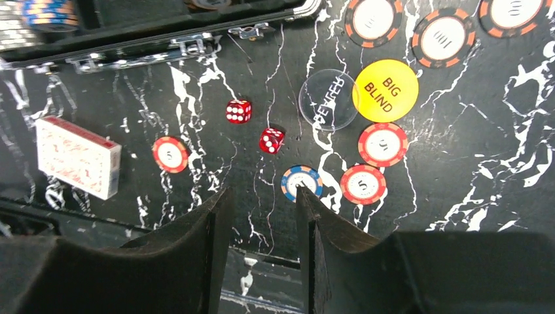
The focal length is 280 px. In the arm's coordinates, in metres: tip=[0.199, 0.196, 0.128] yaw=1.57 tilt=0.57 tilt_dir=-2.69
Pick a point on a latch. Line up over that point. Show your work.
Latch: pixel (251, 33)
Going straight down, the gripper lands at: (303, 134)
Gap right in the picture ≈ -0.031 m
Gap up in the picture ≈ 0.082 m
Picture right, in the arm's axes = (cos(yaw), sin(yaw)) = (cos(1.57), sin(1.57)) = (0.001, 1.000)
Picture up, in the arm's axes = (-sin(yaw), cos(yaw)) = (-1.000, 0.001)
Move = gap right × picture right + gap up × picture up = -0.031 × (0.001, 1.000) + 0.082 × (-1.000, 0.001) = (-0.082, -0.031) m
Target = tip + move = (0.199, 0.196) + (-0.082, -0.031) = (0.117, 0.165) m
Length of the move = √((-0.082)² + (-0.031)²) = 0.088 m
Lined up already (within 0.02 m)? 0.088 ≥ 0.02, so no
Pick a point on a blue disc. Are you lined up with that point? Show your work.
Blue disc: pixel (301, 176)
Going straight down, the gripper lands at: (303, 134)
Gap right in the picture ≈ 0.000 m
Gap up in the picture ≈ -0.041 m
Picture right, in the arm's axes = (cos(yaw), sin(yaw)) = (cos(1.57), sin(1.57)) = (0.001, 1.000)
Picture up, in the arm's axes = (-sin(yaw), cos(yaw)) = (-1.000, 0.001)
Move = gap right × picture right + gap up × picture up = 0.000 × (0.001, 1.000) + (-0.041) × (-1.000, 0.001) = (0.041, 0.000) m
Target = tip + move = (0.199, 0.196) + (0.041, 0.000) = (0.240, 0.196) m
Length of the move = √(0.041² + 0.000²) = 0.041 m
Lined up (within 0.02 m)? 0.041 ≥ 0.02, so no
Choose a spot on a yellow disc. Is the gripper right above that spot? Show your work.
Yellow disc: pixel (386, 85)
Going straight down, the gripper lands at: (303, 134)
Gap right in the picture ≈ 0.065 m
Gap up in the picture ≈ 0.045 m
Picture right, in the arm's axes = (cos(yaw), sin(yaw)) = (cos(1.57), sin(1.57)) = (0.001, 1.000)
Picture up, in the arm's axes = (-sin(yaw), cos(yaw)) = (-1.000, 0.001)
Move = gap right × picture right + gap up × picture up = 0.065 × (0.001, 1.000) + 0.045 × (-1.000, 0.001) = (-0.045, 0.065) m
Target = tip + move = (0.199, 0.196) + (-0.045, 0.065) = (0.154, 0.261) m
Length of the move = √((-0.045)² + 0.065²) = 0.079 m
Lined up (within 0.02 m)? 0.079 ≥ 0.02, so no
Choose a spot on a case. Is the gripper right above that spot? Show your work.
Case: pixel (135, 33)
Going straight down, the gripper lands at: (303, 134)
Gap right in the picture ≈ -0.122 m
Gap up in the picture ≈ 0.083 m
Picture right, in the arm's axes = (cos(yaw), sin(yaw)) = (cos(1.57), sin(1.57)) = (0.001, 1.000)
Picture up, in the arm's axes = (-sin(yaw), cos(yaw)) = (-1.000, 0.001)
Move = gap right × picture right + gap up × picture up = -0.122 × (0.001, 1.000) + 0.083 × (-1.000, 0.001) = (-0.083, -0.122) m
Target = tip + move = (0.199, 0.196) + (-0.083, -0.122) = (0.116, 0.074) m
Length of the move = √((-0.083)² + (-0.122)²) = 0.148 m
Lined up (within 0.02 m)? 0.148 ≥ 0.02, so no
